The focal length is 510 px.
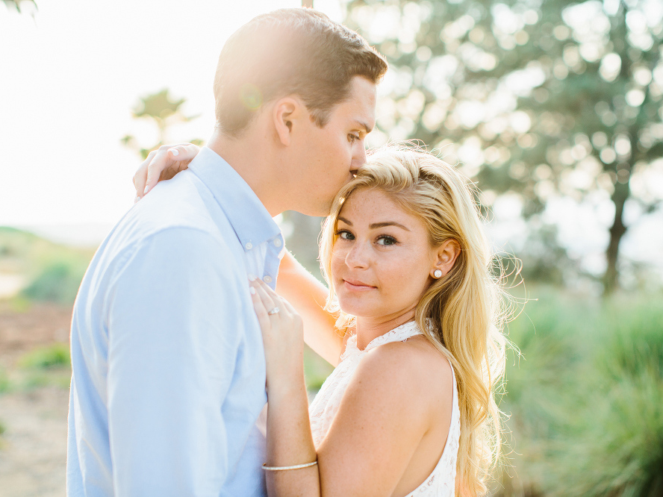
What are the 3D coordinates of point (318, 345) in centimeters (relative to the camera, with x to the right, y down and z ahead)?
(-7, 55, 295)

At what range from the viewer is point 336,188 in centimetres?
210

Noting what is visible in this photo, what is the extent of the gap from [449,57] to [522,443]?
15.3 meters

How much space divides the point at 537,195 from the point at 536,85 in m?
3.57

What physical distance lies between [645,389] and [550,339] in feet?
6.36

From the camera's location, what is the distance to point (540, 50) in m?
16.3

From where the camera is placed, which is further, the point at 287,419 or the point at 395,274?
the point at 395,274

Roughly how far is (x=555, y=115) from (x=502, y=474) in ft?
46.7

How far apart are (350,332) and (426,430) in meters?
0.91

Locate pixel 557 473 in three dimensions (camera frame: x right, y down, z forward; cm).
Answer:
(214, 213, 486)

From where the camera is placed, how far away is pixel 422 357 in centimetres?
200

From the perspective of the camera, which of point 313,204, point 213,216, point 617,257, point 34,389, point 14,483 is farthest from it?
point 617,257

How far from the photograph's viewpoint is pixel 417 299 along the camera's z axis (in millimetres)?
2300

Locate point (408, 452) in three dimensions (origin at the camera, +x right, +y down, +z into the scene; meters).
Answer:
(0.27, 0.73, 1.83)

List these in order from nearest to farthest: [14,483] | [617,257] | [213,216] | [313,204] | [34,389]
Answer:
[213,216], [313,204], [14,483], [34,389], [617,257]

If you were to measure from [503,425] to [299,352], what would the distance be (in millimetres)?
4577

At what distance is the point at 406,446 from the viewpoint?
1825mm

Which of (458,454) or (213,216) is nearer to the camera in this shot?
(213,216)

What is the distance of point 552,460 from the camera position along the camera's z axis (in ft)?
17.0

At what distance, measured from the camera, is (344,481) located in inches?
67.9

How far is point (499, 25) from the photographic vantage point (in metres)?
16.9

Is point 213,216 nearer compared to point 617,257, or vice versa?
point 213,216

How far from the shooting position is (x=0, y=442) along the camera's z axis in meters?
6.17
